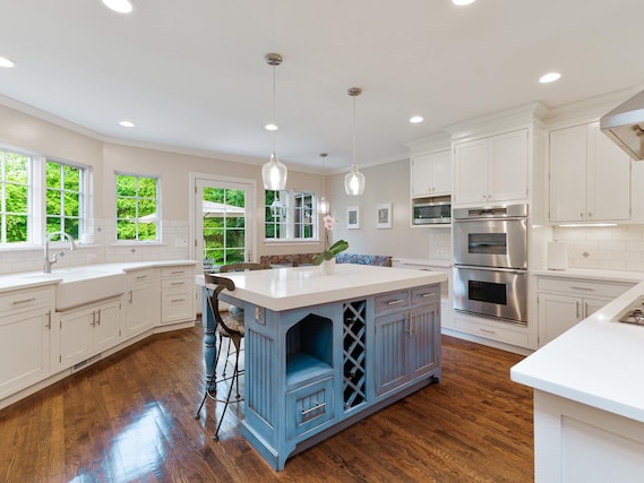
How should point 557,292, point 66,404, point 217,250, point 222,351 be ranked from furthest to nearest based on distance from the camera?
point 217,250 → point 222,351 → point 557,292 → point 66,404

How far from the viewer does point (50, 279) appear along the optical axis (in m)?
2.77

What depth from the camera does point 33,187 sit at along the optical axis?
3.45 meters

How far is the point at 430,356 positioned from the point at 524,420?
0.74 m

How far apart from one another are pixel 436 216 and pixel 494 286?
1.16 meters

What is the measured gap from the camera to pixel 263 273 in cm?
279

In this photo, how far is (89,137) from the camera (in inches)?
160

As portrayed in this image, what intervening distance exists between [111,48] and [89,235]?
259cm

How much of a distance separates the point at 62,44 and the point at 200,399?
8.77ft

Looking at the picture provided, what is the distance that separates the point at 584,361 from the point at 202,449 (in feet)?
6.52

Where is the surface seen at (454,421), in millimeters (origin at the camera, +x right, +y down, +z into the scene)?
(902, 1222, 2180)

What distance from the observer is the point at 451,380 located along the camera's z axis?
2796 millimetres

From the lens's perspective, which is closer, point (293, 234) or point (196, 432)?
point (196, 432)

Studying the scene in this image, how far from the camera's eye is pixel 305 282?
225cm

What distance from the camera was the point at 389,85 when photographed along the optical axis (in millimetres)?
2778

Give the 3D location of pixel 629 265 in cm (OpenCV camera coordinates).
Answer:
(303, 23, 310)

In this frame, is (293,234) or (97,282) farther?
(293,234)

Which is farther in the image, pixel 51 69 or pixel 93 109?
pixel 93 109

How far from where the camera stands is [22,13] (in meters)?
1.92

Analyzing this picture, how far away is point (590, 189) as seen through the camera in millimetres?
3093

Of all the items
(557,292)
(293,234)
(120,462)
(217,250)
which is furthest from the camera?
(293,234)

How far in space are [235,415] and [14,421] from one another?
1497 mm

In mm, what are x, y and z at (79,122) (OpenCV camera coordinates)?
(-2719, -1337, 3748)
